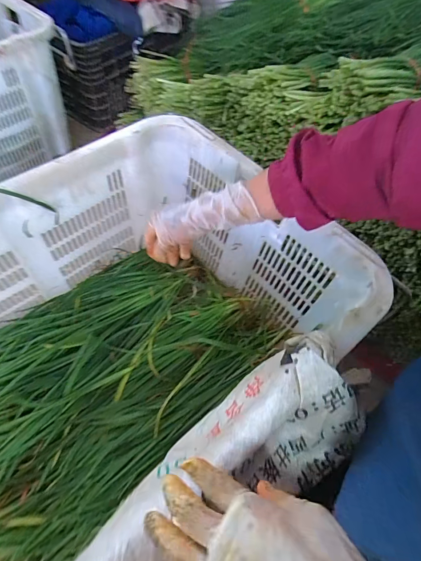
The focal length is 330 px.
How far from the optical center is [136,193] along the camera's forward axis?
2.111 feet

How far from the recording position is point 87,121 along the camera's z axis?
1.037 metres

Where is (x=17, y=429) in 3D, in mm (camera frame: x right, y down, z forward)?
(-287, 219, 483)

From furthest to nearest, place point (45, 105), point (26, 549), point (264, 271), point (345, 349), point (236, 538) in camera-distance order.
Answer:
point (45, 105)
point (264, 271)
point (26, 549)
point (345, 349)
point (236, 538)

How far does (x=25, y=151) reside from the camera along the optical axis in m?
0.847

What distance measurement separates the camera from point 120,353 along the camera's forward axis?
588mm

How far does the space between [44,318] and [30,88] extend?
1.888 feet

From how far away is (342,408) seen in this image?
0.343 meters

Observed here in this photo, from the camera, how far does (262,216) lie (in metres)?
0.400

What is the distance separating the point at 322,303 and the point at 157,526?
39.8 cm

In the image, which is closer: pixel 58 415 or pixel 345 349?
pixel 345 349

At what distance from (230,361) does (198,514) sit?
0.390 metres

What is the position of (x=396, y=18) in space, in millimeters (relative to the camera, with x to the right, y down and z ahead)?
(385, -546, 686)

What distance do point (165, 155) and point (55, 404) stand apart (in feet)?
1.521

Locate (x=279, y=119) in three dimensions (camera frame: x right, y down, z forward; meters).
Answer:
(0.130, -0.311, 0.627)

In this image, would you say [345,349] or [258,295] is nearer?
[345,349]

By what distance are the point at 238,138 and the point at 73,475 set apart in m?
0.718

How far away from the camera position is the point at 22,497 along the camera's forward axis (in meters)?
0.471

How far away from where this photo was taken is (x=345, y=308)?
1.649 feet

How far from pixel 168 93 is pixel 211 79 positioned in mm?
134

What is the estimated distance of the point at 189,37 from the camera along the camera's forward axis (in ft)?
3.221

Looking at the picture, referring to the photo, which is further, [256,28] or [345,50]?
[256,28]

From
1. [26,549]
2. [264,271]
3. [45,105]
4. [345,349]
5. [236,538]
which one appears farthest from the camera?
[45,105]
